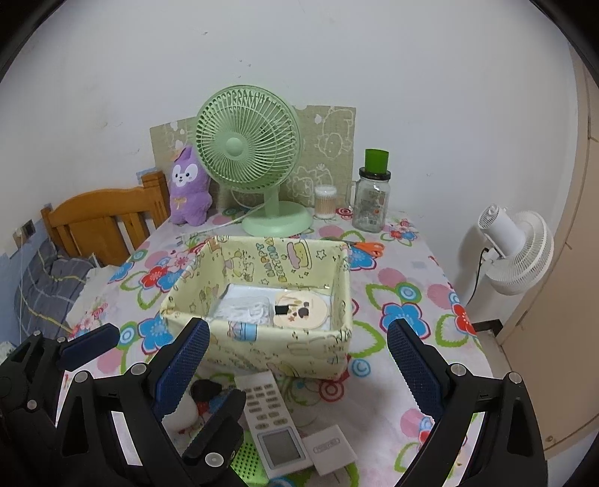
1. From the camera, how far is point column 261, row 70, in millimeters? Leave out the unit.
441
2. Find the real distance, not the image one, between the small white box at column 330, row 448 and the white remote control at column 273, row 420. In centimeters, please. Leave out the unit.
6.3
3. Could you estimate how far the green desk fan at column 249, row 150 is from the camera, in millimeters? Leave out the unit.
363
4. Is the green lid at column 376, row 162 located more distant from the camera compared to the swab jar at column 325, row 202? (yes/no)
No
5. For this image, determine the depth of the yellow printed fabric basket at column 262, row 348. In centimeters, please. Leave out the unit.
21.3
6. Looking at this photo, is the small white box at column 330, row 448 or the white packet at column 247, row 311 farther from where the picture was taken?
white packet
